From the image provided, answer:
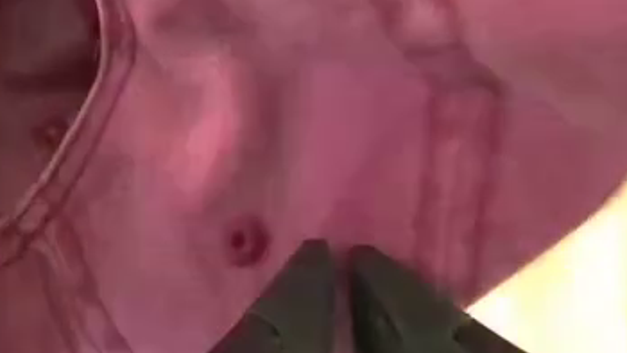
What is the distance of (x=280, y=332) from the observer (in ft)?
0.229

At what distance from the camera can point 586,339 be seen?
19.5 cm

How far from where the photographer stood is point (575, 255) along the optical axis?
20.5 cm

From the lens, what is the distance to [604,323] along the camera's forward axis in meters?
0.198

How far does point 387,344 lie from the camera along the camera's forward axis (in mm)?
78

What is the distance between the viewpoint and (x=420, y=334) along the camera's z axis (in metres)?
0.071
